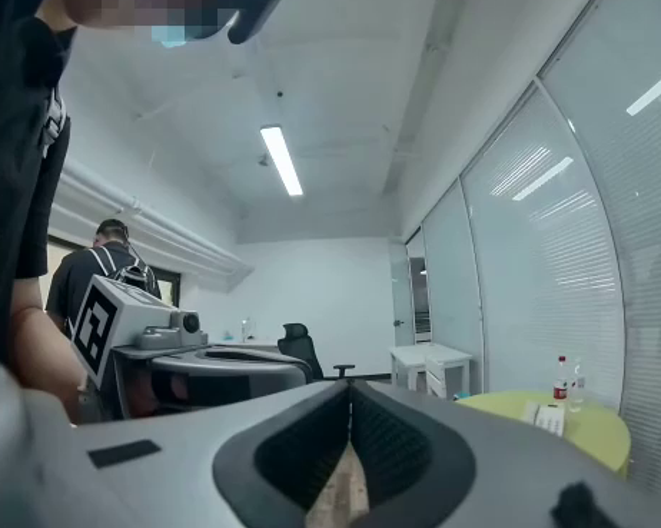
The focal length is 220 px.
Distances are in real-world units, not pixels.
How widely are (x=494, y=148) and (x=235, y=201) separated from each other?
398.8cm

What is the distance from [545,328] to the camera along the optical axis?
2.797 ft

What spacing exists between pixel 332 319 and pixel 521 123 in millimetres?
3435

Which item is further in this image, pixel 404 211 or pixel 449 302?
pixel 404 211

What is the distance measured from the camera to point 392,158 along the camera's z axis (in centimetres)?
295.8

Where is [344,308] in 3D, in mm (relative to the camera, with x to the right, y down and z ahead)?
(228, 758, 3615)

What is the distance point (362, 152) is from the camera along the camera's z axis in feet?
9.850

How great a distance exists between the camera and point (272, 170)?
3238mm

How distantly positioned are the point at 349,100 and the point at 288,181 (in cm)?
120.1

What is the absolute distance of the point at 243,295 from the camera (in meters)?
3.720

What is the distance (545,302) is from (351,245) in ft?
10.311

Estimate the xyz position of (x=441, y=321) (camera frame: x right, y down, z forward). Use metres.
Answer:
(1.280, 0.660, 2.250)

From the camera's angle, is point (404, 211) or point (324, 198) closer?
point (404, 211)

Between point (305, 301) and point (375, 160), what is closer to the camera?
point (375, 160)

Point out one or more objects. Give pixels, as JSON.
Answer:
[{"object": "yellow table", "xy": [585, 438]}, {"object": "bottle", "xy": [557, 375]}]

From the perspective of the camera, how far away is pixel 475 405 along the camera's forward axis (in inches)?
31.42

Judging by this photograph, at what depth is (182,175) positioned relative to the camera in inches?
98.12

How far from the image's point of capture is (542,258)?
89.9 centimetres
